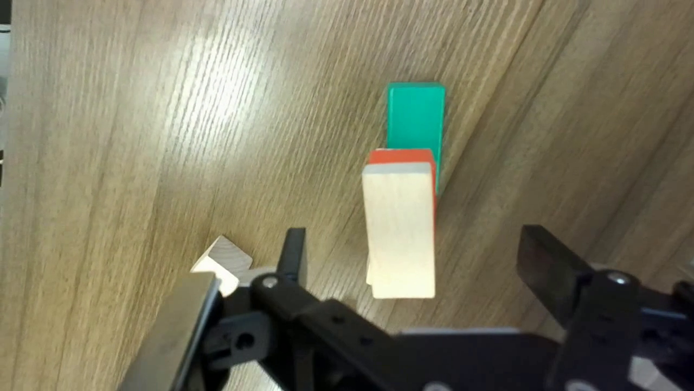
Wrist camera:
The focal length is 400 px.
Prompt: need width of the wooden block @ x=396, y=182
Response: Somewhere near 30 millimetres.

